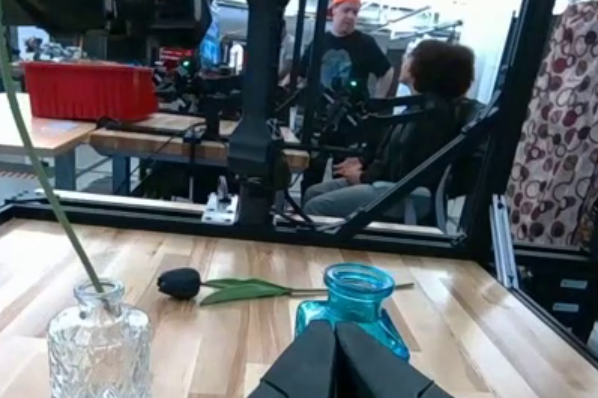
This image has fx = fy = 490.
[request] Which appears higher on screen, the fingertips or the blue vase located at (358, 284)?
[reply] the blue vase located at (358, 284)
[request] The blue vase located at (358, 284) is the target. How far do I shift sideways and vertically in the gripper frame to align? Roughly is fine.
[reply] right by 3 centimetres, then down by 6 centimetres
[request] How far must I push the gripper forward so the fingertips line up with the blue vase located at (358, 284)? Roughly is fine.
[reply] approx. 18 centimetres
